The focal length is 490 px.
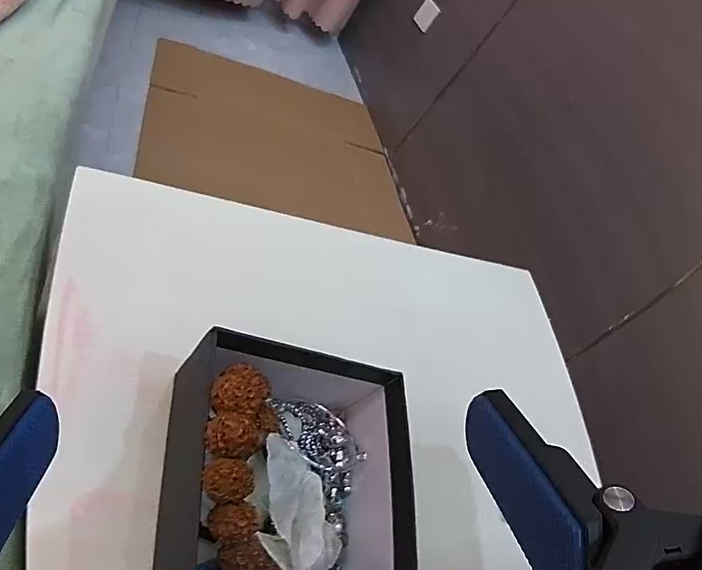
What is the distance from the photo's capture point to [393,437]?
0.775ft

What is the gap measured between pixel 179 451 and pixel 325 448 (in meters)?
0.08

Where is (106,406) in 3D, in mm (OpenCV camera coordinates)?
(-115, 61, 210)

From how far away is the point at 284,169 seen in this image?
1.10 meters

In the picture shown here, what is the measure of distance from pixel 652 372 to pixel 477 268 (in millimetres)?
452

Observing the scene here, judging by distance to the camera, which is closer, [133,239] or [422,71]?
[133,239]

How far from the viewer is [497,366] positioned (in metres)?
0.39

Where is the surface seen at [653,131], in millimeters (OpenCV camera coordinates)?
(539, -247, 701)

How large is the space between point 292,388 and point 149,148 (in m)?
0.83

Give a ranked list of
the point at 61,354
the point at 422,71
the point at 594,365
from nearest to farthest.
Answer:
the point at 61,354
the point at 594,365
the point at 422,71

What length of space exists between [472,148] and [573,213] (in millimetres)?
333

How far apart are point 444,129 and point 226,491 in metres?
1.15

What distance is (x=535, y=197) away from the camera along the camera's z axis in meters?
0.92

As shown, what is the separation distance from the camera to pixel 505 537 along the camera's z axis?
0.30m

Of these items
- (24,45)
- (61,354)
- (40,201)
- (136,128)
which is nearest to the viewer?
(61,354)

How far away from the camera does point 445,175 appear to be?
45.20 inches

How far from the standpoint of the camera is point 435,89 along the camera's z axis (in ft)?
3.97

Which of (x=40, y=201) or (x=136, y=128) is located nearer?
(x=40, y=201)

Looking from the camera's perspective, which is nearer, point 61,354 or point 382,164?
point 61,354

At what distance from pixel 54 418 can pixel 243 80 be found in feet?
4.25

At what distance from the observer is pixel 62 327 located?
0.704 ft

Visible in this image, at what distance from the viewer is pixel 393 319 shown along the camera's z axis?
1.170ft

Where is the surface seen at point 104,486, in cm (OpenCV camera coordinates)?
(-10.8, 9.5, 18.9)
